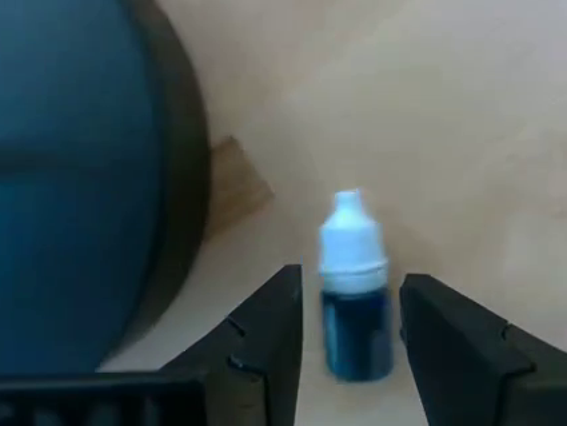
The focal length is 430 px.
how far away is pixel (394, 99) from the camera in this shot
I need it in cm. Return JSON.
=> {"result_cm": 11.6}
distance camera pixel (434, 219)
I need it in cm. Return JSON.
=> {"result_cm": 11.8}
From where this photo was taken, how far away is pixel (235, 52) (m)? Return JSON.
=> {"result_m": 0.124}
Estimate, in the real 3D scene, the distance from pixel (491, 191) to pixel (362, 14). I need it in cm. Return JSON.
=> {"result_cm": 6.0}
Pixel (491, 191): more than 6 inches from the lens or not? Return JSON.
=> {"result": false}
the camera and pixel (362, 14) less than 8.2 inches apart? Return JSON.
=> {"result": true}
